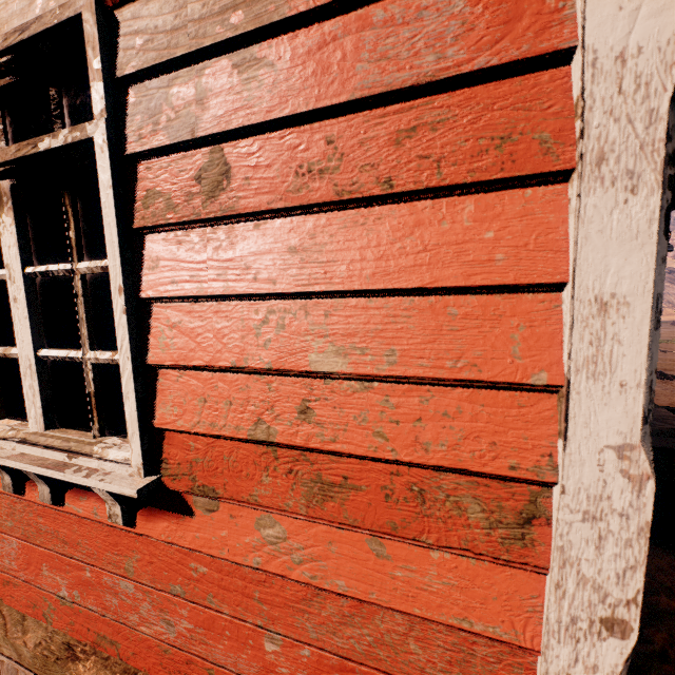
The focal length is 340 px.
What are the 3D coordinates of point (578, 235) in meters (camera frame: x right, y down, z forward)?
(0.46, -0.19, 0.64)

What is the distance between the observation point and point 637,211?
61 cm

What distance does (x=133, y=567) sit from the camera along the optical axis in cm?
127

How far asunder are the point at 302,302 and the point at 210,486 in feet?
2.22

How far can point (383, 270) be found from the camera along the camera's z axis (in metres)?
0.80

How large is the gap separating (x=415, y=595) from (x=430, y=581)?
6 centimetres

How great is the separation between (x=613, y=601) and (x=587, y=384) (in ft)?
1.53

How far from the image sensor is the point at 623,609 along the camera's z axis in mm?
700

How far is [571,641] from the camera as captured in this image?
74cm

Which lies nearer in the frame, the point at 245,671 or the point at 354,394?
the point at 354,394

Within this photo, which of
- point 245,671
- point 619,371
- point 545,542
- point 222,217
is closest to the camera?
point 619,371

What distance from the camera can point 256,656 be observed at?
1113 mm

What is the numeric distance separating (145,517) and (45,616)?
37.4 inches

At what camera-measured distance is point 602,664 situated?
0.73m

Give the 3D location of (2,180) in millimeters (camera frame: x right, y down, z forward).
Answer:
(-1300, -608, 1311)

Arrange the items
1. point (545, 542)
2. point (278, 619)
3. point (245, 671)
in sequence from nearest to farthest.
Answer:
point (545, 542)
point (278, 619)
point (245, 671)

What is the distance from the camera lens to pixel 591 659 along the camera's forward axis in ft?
2.40

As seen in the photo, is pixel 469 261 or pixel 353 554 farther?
pixel 353 554

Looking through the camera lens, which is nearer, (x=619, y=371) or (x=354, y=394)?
(x=619, y=371)

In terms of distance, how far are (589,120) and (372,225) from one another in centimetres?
44

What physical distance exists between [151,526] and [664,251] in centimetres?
163

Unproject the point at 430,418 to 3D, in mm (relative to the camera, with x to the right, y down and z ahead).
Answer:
(225, 194, 813)

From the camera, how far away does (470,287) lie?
738mm
